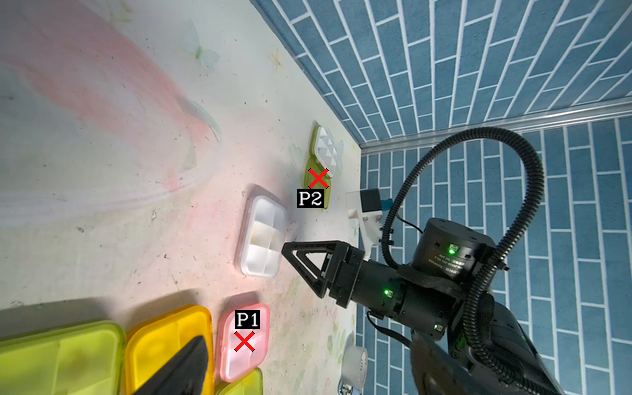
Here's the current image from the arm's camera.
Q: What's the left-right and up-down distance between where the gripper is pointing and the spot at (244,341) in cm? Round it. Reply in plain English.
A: Slide 8 centimeters to the left and 16 centimeters down.
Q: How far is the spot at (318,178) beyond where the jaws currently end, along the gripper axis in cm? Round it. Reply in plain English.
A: The spot at (318,178): 37 centimeters.
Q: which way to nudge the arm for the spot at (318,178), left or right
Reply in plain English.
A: I'm going with right.
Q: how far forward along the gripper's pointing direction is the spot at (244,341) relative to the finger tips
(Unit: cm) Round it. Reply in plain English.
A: That'd be 11 centimeters.
